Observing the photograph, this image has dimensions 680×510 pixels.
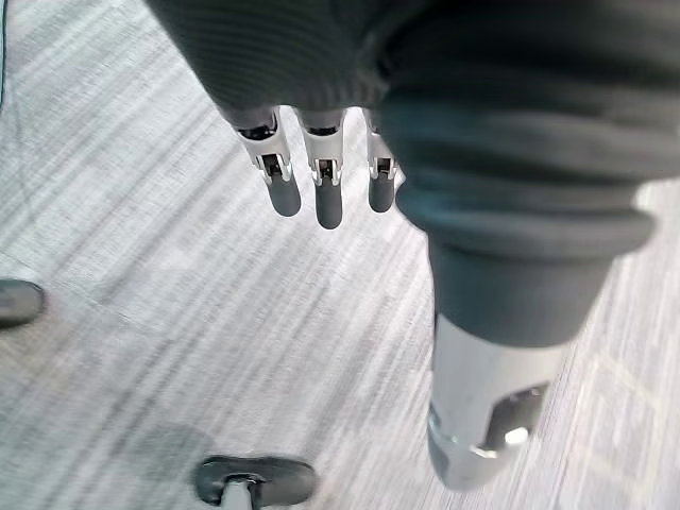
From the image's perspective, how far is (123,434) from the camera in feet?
1.412

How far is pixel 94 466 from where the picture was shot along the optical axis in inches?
16.26

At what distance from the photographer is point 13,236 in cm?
42.1

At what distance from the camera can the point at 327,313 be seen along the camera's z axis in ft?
1.810

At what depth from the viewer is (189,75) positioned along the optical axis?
0.535m

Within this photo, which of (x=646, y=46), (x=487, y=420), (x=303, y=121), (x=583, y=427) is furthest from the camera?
(x=583, y=427)

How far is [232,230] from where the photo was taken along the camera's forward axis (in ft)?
1.701

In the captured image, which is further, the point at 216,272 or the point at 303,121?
the point at 216,272

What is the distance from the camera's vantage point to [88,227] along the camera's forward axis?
1.496ft

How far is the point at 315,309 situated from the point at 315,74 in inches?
19.60

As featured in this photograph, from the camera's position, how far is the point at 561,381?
2.581 feet

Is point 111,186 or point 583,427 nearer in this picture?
point 111,186

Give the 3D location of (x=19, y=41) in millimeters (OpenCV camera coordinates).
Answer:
(-483, -323, 450)

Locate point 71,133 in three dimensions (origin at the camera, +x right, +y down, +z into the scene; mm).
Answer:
(-407, -191, 465)

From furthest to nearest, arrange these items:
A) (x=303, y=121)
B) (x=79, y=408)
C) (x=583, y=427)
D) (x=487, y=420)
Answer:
(x=583, y=427) > (x=79, y=408) > (x=303, y=121) > (x=487, y=420)

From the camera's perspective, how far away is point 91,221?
0.459 metres

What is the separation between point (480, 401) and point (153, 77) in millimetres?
655

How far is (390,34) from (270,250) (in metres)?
0.505

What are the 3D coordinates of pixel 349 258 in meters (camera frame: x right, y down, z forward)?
(-0.002, -0.010, 0.582)

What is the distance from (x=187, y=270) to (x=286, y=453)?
1.051ft

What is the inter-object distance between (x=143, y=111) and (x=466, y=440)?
62.3cm

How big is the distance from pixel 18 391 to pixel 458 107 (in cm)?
58.5

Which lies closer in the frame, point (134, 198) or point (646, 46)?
point (646, 46)
